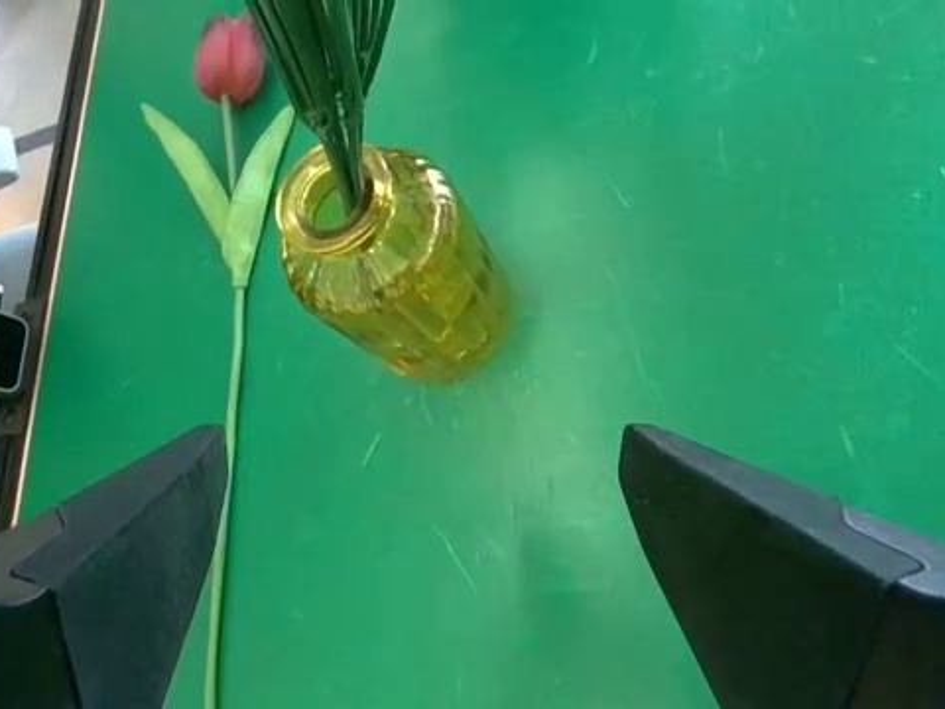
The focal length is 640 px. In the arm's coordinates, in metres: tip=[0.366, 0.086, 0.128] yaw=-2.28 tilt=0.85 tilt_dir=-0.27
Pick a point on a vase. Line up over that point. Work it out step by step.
Vase: pixel (382, 266)
Where the gripper would land: (575, 533)
Gap right in the picture ≈ -0.032 m
Gap up in the picture ≈ 0.068 m
Picture right, in the arm's axes = (cos(yaw), sin(yaw)) = (cos(-2.28), sin(-2.28)) = (-0.651, -0.759)
Picture up, in the arm's axes = (-sin(yaw), cos(yaw)) = (0.759, -0.651)
Move = gap right × picture right + gap up × picture up = -0.032 × (-0.651, -0.759) + 0.068 × (0.759, -0.651) = (0.072, -0.020) m
New position = tip + move = (0.366, 0.086) + (0.072, -0.020) = (0.438, 0.066) m
Length of the move = √(0.072² + (-0.020)²) = 0.075 m
Already lined up (within 0.02 m)? 0.075 ≥ 0.02, so no
